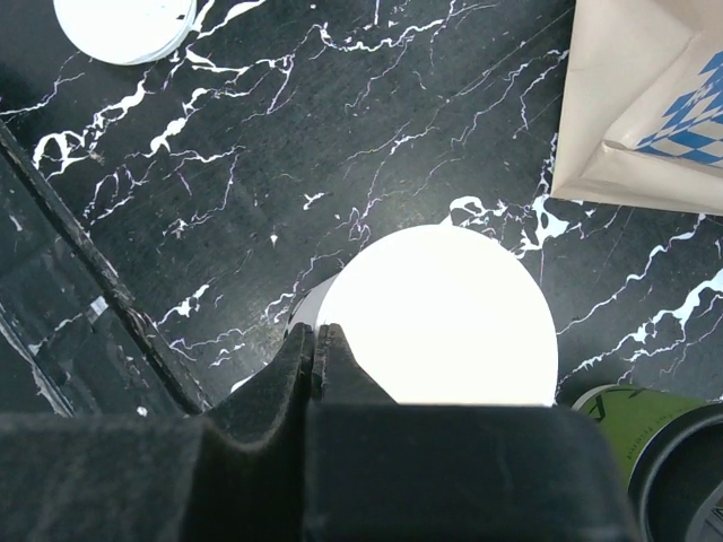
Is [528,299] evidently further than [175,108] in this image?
No

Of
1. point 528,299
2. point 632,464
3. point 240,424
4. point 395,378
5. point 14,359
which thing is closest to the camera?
point 240,424

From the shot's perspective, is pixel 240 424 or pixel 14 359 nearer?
pixel 240 424

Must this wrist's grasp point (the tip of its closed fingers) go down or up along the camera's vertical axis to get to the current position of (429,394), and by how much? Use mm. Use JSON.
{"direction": "down", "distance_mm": 30}

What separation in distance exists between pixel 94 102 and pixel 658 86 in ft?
1.072

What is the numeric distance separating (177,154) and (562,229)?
25.1 centimetres

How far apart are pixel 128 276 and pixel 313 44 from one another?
0.192 m

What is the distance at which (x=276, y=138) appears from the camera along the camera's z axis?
1.030ft

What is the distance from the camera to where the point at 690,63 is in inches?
9.07

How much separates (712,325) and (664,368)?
4.0 cm

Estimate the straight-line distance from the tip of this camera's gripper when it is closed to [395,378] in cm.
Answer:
5.9

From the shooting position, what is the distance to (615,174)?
0.257 metres

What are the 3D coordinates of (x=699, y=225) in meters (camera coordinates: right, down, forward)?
(0.212, -0.029, 0.313)

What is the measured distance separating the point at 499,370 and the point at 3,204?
0.330 meters

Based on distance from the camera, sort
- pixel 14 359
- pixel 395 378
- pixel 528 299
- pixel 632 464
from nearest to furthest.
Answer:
1. pixel 528 299
2. pixel 395 378
3. pixel 632 464
4. pixel 14 359

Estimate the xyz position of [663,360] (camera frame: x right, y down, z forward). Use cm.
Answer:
(19.0, 5.7, 31.3)

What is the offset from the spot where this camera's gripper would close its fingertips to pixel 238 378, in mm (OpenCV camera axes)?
(-66, 51, 164)

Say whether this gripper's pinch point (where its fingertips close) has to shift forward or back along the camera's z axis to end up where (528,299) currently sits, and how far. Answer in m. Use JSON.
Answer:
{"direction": "forward", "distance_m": 0.019}

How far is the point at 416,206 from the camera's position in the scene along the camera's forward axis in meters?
0.314

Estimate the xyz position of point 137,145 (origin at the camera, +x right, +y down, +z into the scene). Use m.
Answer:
(-0.147, -0.082, 0.314)

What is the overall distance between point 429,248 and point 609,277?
0.198 meters

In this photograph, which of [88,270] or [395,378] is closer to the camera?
[395,378]

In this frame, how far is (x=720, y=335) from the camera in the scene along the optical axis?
31.3 centimetres

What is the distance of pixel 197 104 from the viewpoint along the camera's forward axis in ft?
1.030

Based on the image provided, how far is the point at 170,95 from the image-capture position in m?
0.314

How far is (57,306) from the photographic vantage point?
31.5 cm

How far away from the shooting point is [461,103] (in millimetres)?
314
